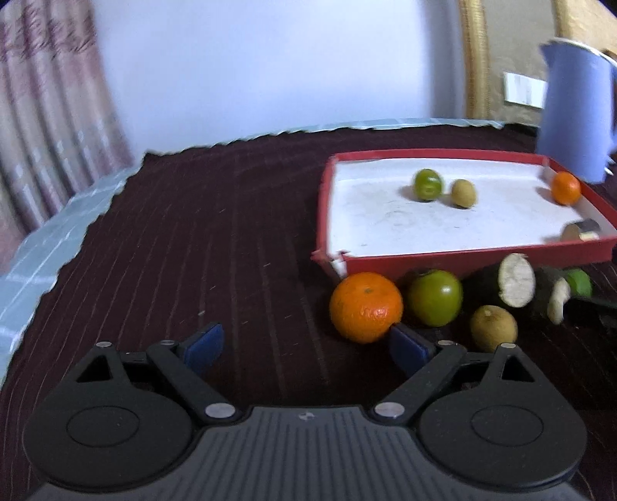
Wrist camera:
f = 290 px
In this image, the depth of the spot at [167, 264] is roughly 254 millimeters.
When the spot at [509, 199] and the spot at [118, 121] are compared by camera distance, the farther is the spot at [118, 121].
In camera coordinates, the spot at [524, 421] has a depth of 44 millimeters.
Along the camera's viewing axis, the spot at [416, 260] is 166 millimeters out.
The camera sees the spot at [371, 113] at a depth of 795 millimeters.
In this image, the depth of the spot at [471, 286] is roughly 167 millimeters.
